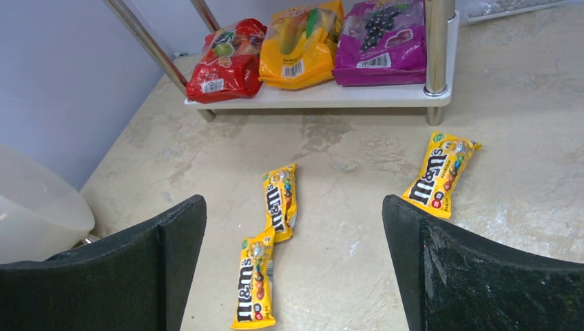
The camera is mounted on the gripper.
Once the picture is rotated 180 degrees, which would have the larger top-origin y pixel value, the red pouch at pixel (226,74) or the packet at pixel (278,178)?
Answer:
The red pouch.
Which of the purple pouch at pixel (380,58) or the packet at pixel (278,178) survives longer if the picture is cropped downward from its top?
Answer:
The packet.
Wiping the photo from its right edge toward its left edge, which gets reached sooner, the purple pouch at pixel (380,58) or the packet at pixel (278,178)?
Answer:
The purple pouch.
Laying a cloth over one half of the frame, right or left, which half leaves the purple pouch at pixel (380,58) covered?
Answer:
Right.
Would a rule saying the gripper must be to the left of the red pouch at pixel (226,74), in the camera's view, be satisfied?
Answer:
No.
